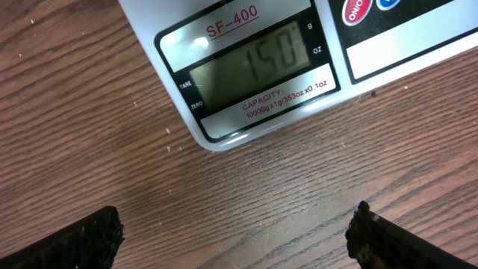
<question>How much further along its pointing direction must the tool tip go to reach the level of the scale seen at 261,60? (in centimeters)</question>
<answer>4.1</answer>
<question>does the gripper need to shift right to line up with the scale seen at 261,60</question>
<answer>Yes.</answer>
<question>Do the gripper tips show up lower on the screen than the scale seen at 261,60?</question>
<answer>Yes.</answer>
